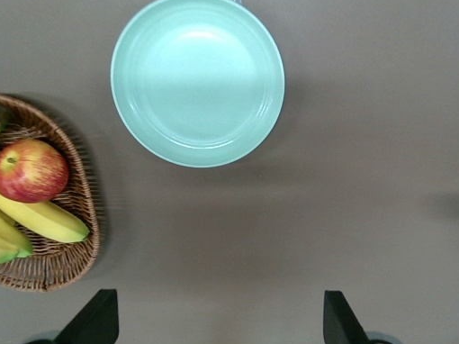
- fingertips—the apple @ (31,171) distance (mm)?
- Estimated at 323 millimetres.
